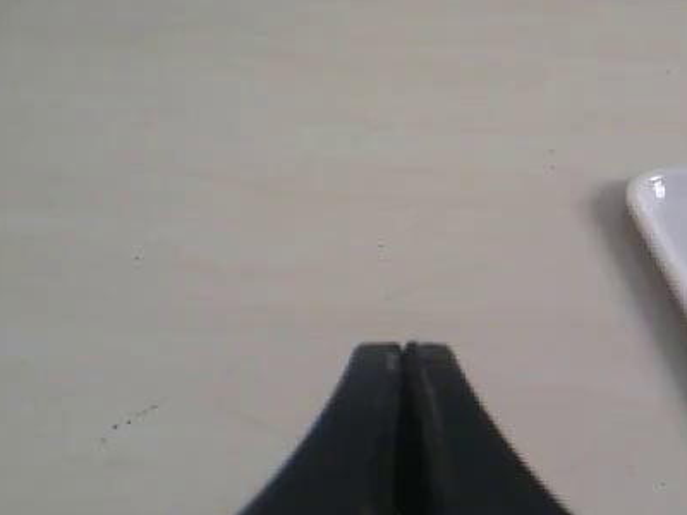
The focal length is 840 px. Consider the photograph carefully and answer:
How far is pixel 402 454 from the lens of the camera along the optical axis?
10.1cm

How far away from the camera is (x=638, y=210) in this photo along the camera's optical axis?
0.421 meters

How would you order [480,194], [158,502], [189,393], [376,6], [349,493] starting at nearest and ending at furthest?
[349,493], [158,502], [189,393], [480,194], [376,6]

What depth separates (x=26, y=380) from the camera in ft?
1.150

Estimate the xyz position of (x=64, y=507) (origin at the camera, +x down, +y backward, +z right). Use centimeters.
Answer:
(8.4, -30.8, -9.4)

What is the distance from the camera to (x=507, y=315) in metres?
0.374

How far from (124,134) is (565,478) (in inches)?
12.10

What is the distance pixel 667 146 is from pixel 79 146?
0.332 metres

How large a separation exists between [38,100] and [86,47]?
0.232 ft

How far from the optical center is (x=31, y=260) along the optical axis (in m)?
0.405

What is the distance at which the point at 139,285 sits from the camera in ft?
1.280

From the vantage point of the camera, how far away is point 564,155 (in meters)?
0.469

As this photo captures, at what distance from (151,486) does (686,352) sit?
219 mm

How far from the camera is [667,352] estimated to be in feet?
1.168

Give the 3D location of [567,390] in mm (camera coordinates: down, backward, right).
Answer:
(53, -342, 90)

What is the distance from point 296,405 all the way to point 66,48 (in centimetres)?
34.1

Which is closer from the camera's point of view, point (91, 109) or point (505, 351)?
point (505, 351)

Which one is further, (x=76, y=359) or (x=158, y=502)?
(x=76, y=359)

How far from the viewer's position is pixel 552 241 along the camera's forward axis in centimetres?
41.2

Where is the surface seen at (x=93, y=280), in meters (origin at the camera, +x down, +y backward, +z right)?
(0.010, -0.393, -0.112)

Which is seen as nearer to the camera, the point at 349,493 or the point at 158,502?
the point at 349,493

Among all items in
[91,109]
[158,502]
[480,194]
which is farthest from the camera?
[91,109]

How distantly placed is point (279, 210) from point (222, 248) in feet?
0.125
